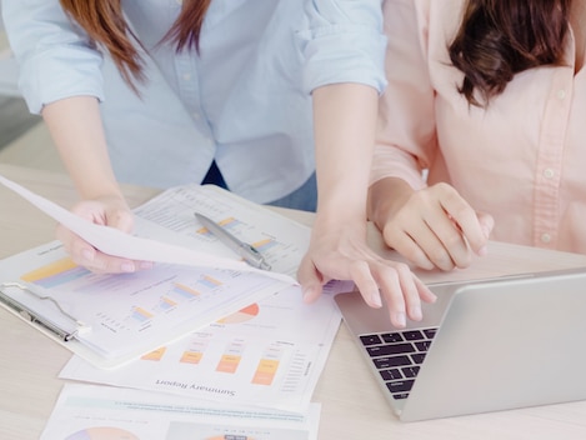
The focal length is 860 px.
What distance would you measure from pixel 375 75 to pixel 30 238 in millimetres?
461

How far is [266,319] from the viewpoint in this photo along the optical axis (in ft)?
2.73

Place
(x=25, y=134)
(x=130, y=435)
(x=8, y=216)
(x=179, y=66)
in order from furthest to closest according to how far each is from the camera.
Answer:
(x=25, y=134) → (x=179, y=66) → (x=8, y=216) → (x=130, y=435)

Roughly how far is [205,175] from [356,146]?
15.3 inches

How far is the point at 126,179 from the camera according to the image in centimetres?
141

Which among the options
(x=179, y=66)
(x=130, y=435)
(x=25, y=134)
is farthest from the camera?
(x=25, y=134)

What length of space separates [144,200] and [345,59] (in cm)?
31

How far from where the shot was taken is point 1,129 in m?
3.07

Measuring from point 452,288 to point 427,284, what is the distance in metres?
0.03

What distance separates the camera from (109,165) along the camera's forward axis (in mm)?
1070

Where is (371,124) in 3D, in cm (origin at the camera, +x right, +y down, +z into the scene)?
(10, -12, 106)

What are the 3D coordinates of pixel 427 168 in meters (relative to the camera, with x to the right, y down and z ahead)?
(0.20, -0.08, 1.31)

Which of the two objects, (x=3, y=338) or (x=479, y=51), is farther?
(x=479, y=51)

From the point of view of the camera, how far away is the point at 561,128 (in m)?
1.11

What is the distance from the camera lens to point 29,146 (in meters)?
2.96

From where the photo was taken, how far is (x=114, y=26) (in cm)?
107

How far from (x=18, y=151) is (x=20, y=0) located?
6.25ft

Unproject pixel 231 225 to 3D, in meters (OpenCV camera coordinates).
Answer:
(-0.07, 0.01, 1.02)

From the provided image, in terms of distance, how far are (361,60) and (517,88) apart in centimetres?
23

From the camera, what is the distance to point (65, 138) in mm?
1068

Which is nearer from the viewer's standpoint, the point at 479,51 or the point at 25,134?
the point at 479,51

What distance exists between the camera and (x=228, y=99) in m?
1.29

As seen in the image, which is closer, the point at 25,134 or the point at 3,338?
the point at 3,338
